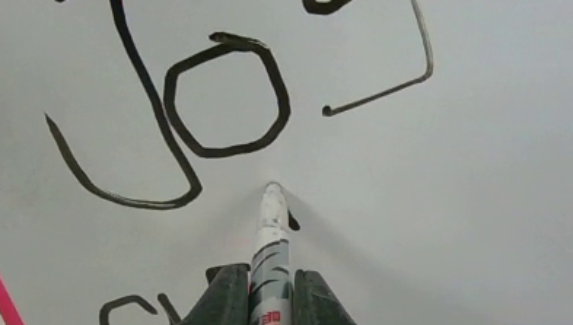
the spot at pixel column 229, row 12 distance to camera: 17 cm
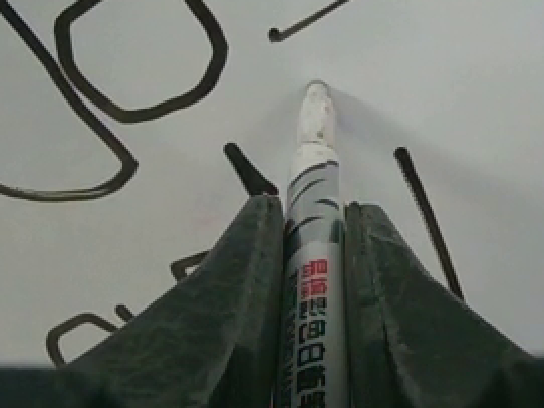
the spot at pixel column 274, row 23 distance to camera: 18 cm
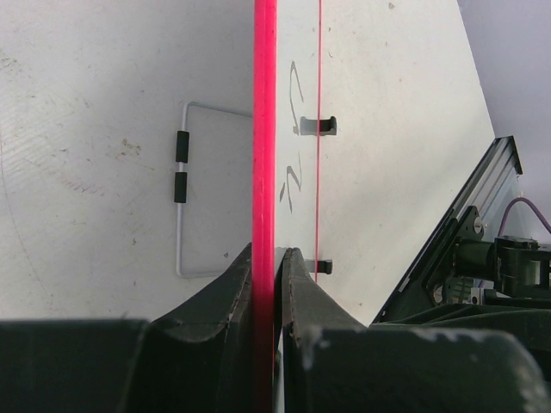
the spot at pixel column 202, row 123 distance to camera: 33 cm
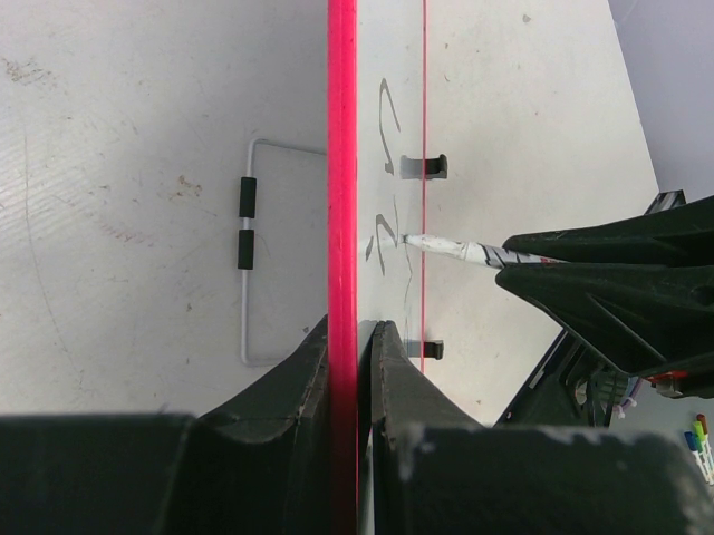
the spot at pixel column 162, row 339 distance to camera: 30 cm
